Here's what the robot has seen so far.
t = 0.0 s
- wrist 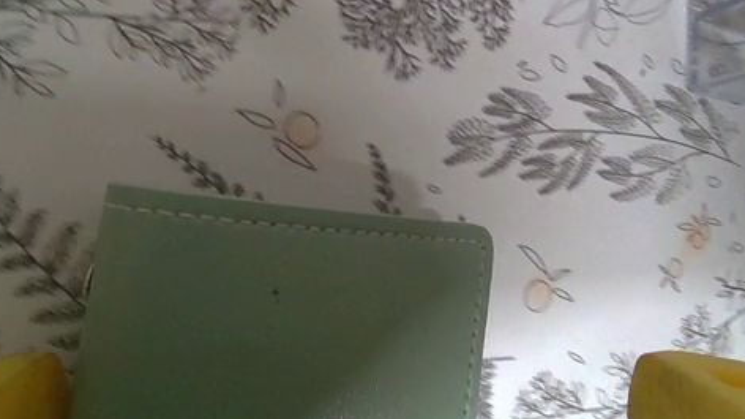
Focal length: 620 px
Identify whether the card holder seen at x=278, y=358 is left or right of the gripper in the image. Left.
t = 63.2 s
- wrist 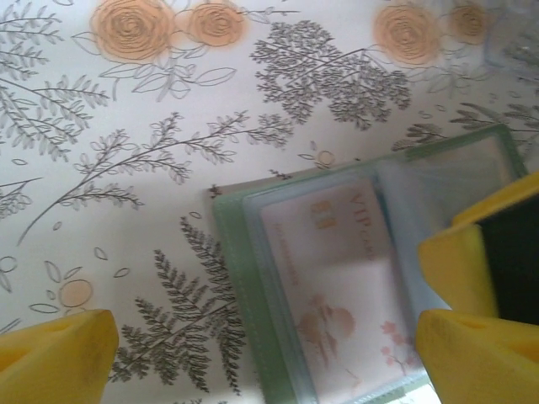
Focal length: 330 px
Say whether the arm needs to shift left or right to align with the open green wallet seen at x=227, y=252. Left.
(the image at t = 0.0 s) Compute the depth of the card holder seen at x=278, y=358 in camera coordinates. 0.099 metres.
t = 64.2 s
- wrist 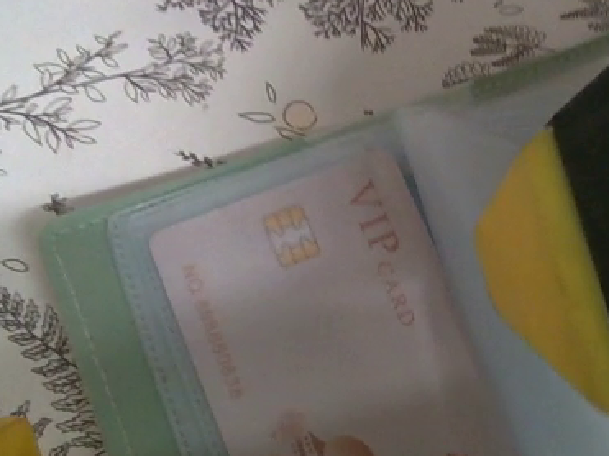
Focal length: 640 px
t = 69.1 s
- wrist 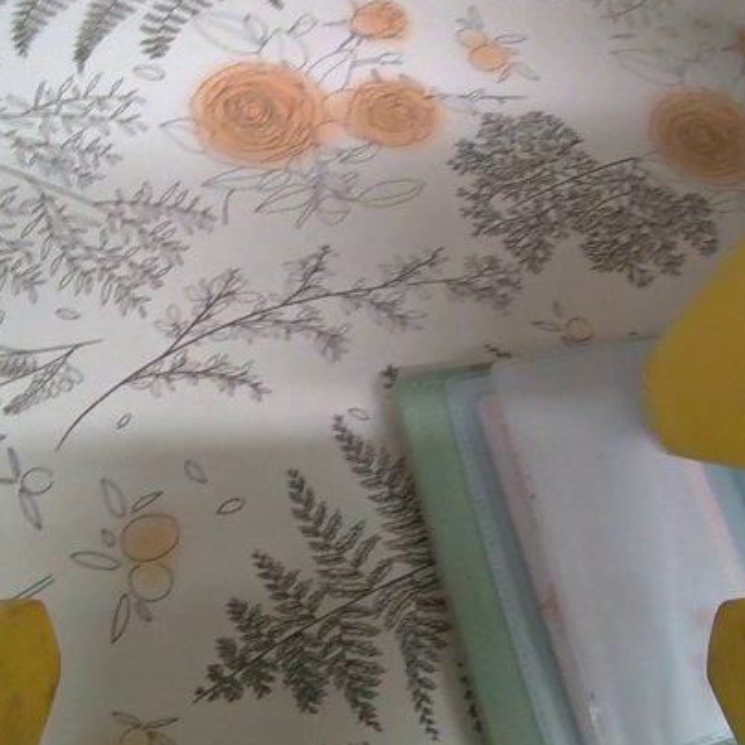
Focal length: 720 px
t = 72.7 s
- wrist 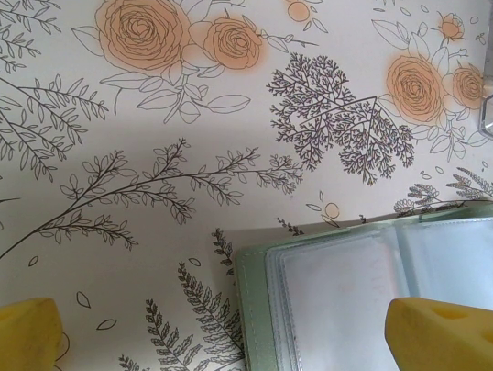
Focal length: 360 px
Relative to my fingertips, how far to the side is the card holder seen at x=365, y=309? 0.056 metres to the right.
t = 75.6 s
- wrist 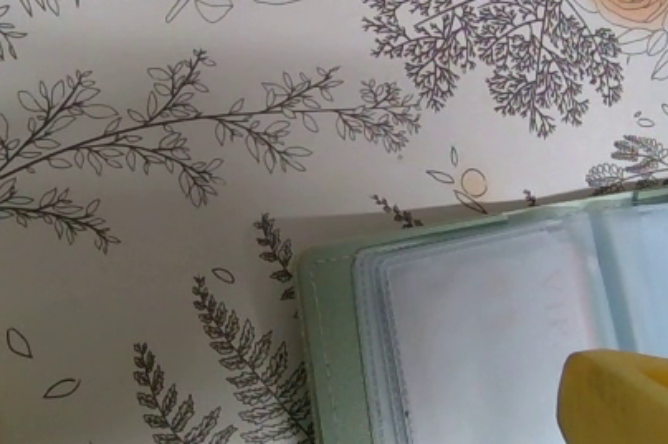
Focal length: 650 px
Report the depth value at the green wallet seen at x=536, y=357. 0.151 metres.
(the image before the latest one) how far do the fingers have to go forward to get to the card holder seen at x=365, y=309 0.044 metres.
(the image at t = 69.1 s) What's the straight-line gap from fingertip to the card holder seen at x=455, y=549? 0.075 metres.
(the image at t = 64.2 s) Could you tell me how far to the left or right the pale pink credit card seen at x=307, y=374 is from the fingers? 0.009 metres to the left.
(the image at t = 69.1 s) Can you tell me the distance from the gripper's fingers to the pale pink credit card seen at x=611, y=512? 0.096 metres.
